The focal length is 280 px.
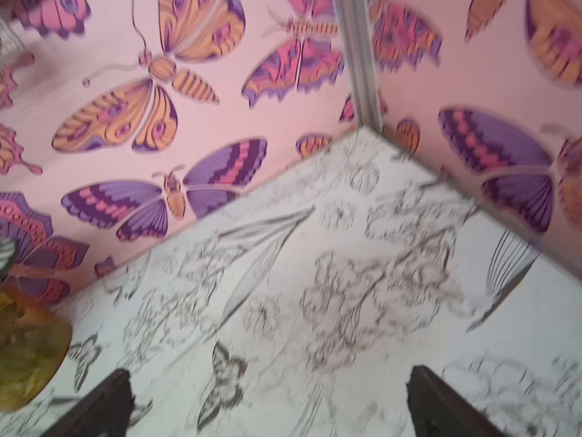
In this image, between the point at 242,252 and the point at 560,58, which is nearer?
the point at 560,58

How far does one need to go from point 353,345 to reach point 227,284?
0.20 m

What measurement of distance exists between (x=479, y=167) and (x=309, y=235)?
23.5 centimetres

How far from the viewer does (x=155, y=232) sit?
56.4 cm

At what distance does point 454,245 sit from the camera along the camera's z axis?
34.3 cm

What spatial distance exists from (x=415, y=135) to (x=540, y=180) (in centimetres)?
20.6

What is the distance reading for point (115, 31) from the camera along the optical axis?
0.38m

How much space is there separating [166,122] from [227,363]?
1.201ft

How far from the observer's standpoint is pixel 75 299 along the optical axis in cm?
52.1

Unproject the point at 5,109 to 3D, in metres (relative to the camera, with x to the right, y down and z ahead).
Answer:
(-0.413, -0.146, 0.378)

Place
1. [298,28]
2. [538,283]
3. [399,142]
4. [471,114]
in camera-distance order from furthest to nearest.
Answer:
[399,142], [298,28], [471,114], [538,283]

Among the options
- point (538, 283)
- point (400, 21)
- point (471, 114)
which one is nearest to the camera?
point (538, 283)

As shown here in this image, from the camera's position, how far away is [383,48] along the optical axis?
45.8cm

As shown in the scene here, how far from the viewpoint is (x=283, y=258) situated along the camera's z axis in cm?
41.7

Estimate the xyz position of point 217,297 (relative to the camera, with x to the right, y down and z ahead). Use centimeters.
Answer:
(-11.0, 10.8, 41.0)

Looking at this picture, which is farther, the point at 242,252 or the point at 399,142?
the point at 399,142

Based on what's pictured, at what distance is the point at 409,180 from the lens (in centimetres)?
43.1

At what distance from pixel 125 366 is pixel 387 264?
38.2 centimetres

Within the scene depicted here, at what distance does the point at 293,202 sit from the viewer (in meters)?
0.49

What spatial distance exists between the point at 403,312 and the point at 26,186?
59.1cm

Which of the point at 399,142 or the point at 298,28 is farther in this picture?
the point at 399,142

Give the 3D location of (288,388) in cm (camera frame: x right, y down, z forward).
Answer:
(-0.4, 16.8, 29.9)

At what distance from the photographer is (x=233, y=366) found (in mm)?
334
